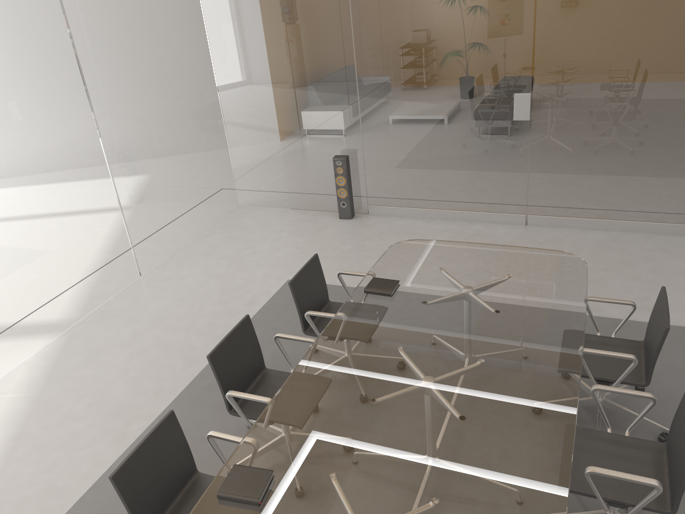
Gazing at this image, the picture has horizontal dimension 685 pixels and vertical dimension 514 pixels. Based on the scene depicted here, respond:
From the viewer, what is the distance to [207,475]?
288 cm

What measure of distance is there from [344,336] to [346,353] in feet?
0.52

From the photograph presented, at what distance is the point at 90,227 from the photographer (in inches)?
205

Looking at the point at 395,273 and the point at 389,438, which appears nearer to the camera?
the point at 389,438

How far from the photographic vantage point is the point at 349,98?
6.15m

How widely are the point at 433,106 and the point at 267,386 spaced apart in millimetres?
3530

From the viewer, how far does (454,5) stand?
17.5ft

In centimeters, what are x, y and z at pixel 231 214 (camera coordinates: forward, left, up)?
(711, 133, 51)

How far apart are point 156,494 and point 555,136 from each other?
4570 millimetres

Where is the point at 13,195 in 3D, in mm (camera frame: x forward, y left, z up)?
(4500, 2499, 464)

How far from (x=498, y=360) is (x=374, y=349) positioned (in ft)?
2.10

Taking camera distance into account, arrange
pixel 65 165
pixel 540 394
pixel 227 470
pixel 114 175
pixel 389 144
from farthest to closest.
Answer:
pixel 389 144 > pixel 114 175 > pixel 65 165 > pixel 540 394 > pixel 227 470

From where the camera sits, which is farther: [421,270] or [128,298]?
[128,298]

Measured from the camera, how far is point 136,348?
4.72 metres

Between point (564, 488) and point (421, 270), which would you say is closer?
point (564, 488)

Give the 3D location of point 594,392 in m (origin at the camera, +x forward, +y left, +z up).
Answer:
(2.85, -1.21, -0.65)

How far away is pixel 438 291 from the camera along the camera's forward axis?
11.9 ft

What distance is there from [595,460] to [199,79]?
17.7ft

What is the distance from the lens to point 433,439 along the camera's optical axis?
8.33ft

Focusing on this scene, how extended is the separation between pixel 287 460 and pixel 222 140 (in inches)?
199

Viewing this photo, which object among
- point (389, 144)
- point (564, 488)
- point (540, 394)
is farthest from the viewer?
point (389, 144)

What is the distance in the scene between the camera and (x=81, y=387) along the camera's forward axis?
4.33 m

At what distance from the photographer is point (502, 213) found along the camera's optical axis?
605 cm
